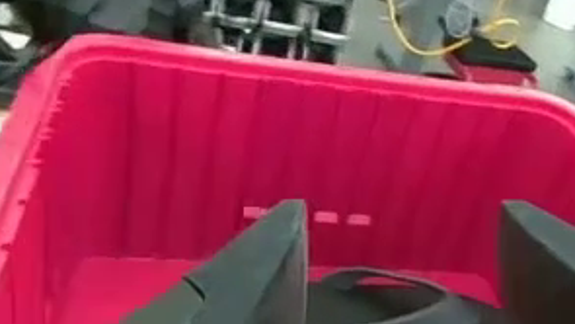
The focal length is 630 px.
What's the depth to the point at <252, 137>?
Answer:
approx. 0.518 metres
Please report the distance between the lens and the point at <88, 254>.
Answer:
approx. 0.543 metres
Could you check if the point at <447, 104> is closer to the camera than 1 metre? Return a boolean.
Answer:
true
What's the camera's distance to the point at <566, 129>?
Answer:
approx. 0.511 metres
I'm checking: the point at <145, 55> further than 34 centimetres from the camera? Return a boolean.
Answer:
true
